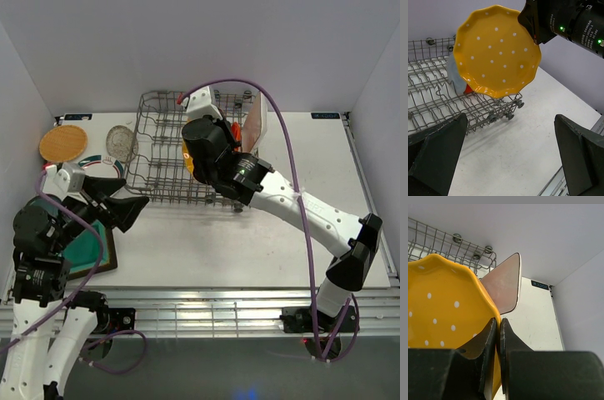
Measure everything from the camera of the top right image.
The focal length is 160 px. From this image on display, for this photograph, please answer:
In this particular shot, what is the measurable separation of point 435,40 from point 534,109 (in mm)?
518

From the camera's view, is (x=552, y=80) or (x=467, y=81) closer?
(x=467, y=81)

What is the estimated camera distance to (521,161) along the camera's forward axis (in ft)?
1.669

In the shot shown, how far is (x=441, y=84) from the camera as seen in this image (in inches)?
25.63

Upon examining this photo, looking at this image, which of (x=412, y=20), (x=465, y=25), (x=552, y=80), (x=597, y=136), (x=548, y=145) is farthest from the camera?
(x=552, y=80)

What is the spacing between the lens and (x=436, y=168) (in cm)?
9.7

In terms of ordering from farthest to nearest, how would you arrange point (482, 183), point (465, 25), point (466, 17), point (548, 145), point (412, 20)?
point (466, 17) > point (412, 20) > point (548, 145) > point (482, 183) > point (465, 25)

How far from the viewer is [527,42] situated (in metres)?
0.347

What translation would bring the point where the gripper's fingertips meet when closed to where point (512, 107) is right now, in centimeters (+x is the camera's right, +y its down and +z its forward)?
(2.2, 2.2, 48.7)

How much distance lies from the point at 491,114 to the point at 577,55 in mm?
578

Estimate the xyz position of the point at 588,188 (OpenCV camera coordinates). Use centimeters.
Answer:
(4.2, 4.6, 7.7)

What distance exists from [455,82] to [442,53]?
234mm

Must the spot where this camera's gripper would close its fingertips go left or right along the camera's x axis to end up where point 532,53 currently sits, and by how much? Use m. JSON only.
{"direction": "right", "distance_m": 0.054}

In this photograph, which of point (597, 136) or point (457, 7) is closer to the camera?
point (597, 136)

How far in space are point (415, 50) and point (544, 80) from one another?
24.22 inches

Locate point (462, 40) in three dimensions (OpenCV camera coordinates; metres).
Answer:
(-0.097, -0.131, 0.369)

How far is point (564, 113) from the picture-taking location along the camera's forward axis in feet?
2.339

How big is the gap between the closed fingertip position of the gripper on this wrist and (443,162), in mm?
66

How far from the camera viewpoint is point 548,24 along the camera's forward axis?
23.9cm

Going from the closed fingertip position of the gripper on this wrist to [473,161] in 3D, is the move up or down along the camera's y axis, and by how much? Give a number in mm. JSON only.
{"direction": "down", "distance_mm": 170}

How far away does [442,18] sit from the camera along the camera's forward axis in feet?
2.223

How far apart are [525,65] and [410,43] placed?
0.533m

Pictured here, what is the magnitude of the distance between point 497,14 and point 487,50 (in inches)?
3.08

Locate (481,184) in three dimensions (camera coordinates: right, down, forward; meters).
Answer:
(-0.066, 0.236, 0.437)

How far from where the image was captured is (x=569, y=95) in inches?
32.09

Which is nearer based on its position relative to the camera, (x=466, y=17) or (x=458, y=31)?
(x=458, y=31)

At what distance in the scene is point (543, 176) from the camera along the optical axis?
489 mm
